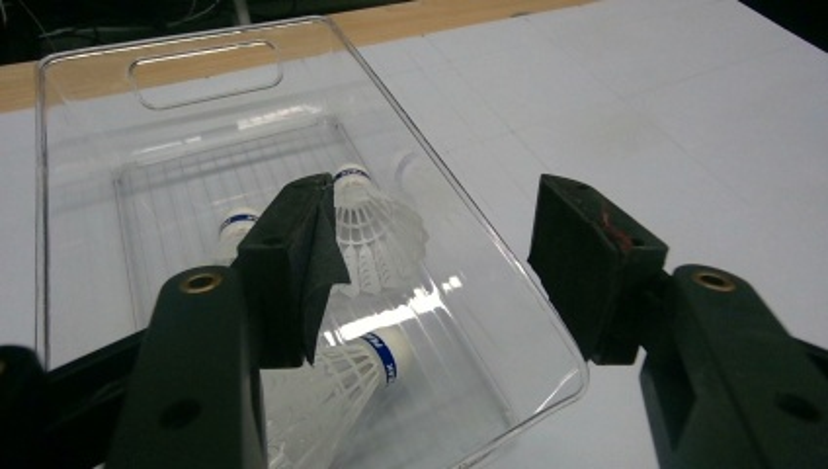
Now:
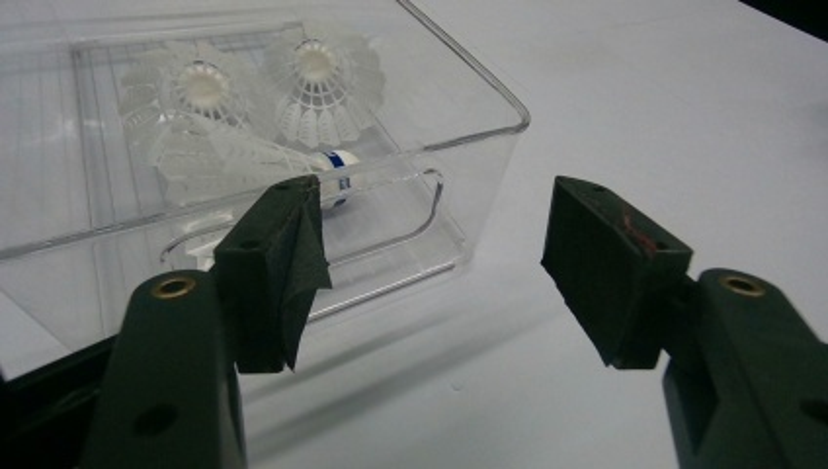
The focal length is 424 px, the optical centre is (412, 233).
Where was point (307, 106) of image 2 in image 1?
[347, 243]
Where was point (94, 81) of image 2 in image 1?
[136, 213]
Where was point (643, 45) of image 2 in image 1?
[686, 113]
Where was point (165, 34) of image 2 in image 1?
[198, 141]
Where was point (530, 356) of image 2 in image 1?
out of view
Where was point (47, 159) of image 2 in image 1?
[101, 323]
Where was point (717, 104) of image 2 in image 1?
[766, 192]
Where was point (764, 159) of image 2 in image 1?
[818, 268]
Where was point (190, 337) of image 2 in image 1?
on the gripper
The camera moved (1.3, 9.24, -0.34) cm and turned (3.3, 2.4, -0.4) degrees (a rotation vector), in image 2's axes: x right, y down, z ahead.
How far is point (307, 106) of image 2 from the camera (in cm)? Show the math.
In image 1: (347, 243)
Lens distortion: small
With the camera's turn undone = (347, 243) rotated by (-3.3, -2.4, 0.4) degrees = (328, 267)
Shift in y = 267 − 106 = 161 px
Pixels from centre = 267 − 233 = 34 px
Depth = (focal length × move down − pixels from centre × move ahead) / shift = (424 × 9.24 − 34 × (-0.34)) / 161 = (3917.76 − (-11.56)) / 161 = 3929.32 / 161 = 24.4 cm
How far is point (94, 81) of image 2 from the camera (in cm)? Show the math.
In image 1: (136, 213)
Lens distortion: small
With the camera's turn undone = (136, 213) rotated by (-3.3, -2.4, 0.4) degrees = (110, 235)
Shift in y = 235 − 81 = 154 px
Pixels from centre = 235 − 233 = 2 px
Depth = (focal length × move down − pixels from centre × move ahead) / shift = (424 × 9.24 − 2 × (-0.34)) / 154 = (3917.76 − (-0.68)) / 154 = 3918.44 / 154 = 25.4 cm
